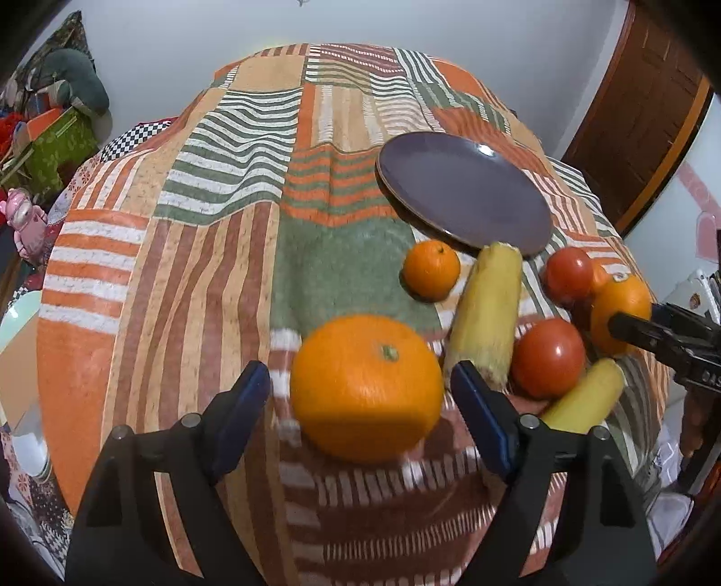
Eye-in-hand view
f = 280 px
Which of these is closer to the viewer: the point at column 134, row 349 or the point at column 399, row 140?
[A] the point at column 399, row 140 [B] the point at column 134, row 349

[B]

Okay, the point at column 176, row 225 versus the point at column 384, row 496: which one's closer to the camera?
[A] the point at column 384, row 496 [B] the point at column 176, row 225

[A]

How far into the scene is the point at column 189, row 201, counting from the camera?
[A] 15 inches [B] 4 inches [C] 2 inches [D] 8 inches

[D]

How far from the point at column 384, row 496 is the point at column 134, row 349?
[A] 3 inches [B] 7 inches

[B]

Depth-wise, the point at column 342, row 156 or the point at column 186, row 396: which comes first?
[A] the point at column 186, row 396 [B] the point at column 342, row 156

[A]

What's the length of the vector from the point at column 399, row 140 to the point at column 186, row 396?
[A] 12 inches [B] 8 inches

[A]

